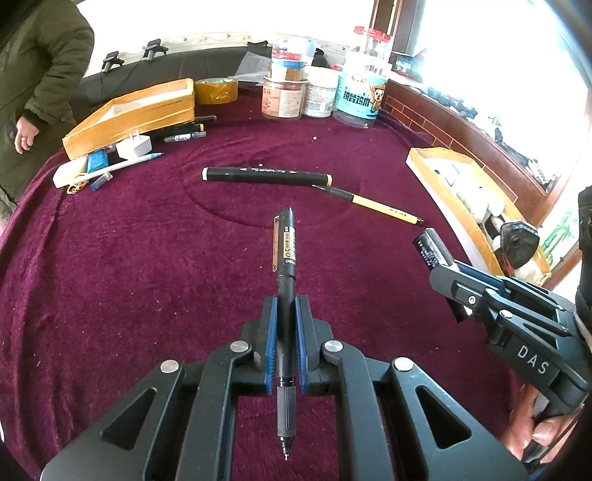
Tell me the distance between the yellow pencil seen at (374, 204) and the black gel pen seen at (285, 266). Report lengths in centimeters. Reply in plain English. Straight-line distance, the yellow pencil seen at (374, 204) to the black gel pen seen at (285, 266): 16.1 cm.
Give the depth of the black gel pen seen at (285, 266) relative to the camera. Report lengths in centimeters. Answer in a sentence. The black gel pen seen at (285, 266) appears at a camera distance of 13.0 cm.
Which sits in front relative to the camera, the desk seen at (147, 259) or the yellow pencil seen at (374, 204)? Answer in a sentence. Looking at the desk seen at (147, 259) and the yellow pencil seen at (374, 204), the camera sits closer to the desk.
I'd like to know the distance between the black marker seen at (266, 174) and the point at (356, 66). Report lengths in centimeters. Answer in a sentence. Measured point to point, the black marker seen at (266, 174) and the point at (356, 66) are 32.7 cm apart.
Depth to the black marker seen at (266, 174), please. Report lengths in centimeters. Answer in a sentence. The z-distance from the camera to the black marker seen at (266, 174) is 24.0 cm.
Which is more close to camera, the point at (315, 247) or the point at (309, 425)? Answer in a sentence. Of the point at (315, 247) and the point at (309, 425), the lower depth value goes to the point at (309, 425).
